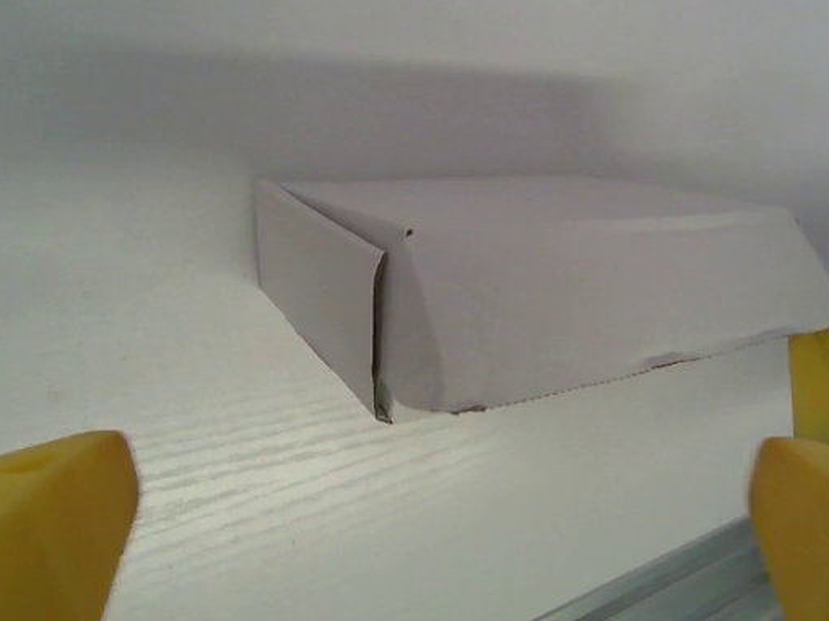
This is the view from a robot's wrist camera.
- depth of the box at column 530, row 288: 5.4 in
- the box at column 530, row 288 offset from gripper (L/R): right 0.6 in
